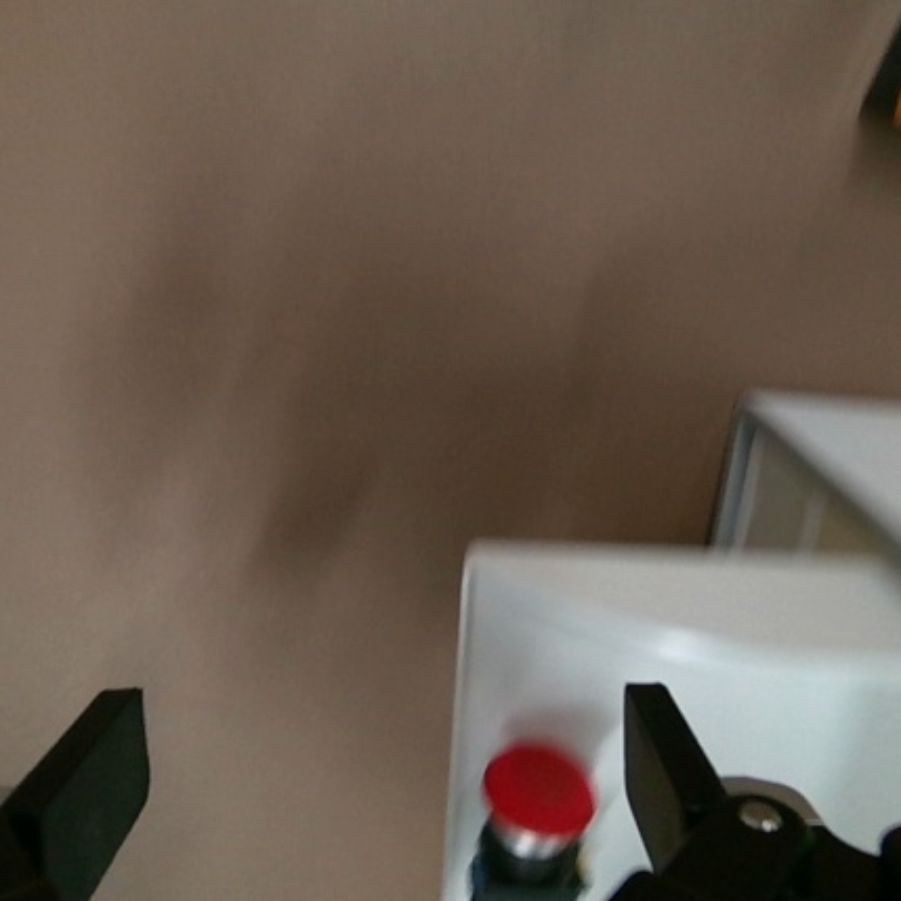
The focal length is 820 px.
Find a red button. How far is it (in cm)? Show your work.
Position in the image: (540, 790)
Endpoints: (483, 781), (593, 796)
Size in the image = √((593 − 483)² + (796 − 781)²) = 111 px
Real size ≈ 3.6 cm
Distance = focal length × real size / size in the image = 820 × 3.6 / 111 = 26.6 cm
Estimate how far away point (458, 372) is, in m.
0.404
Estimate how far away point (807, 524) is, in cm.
33.2
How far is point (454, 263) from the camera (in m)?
0.386
